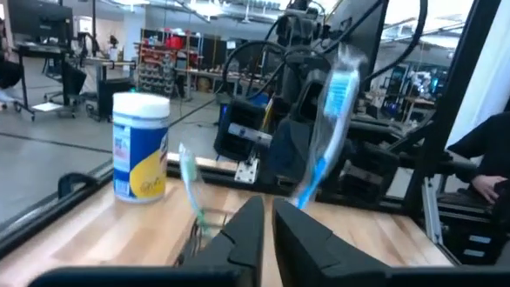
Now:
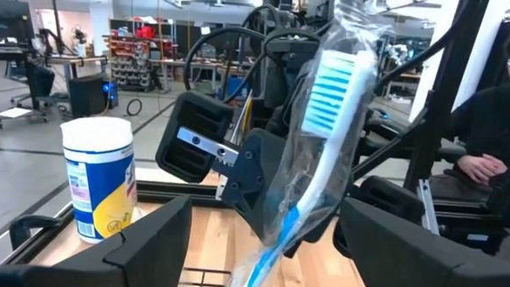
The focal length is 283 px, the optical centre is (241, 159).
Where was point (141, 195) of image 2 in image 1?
[170, 170]
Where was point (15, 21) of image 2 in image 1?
[58, 23]
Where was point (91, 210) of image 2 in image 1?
[129, 171]
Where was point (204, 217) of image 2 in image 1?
[223, 191]
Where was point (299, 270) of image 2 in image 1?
hidden
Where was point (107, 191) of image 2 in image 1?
[144, 155]
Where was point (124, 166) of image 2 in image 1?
[160, 135]
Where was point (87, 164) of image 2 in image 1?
[131, 128]
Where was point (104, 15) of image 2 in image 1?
[137, 24]
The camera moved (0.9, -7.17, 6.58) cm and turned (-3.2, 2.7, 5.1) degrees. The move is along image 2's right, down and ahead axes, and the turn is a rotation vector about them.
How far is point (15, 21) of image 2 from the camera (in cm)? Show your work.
In image 1: (58, 23)
Lens distortion: small
Corrected for the turn = (58, 23) rotated by (3.2, -2.7, -5.1) degrees = (20, 17)
Disparity in x = 20 - 15 = 5 px, too small to triangulate
Depth by eye ≈ 322.5 cm
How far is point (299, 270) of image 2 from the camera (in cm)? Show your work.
In image 1: hidden, so can't triangulate
Depth by eye ≈ 47.5 cm
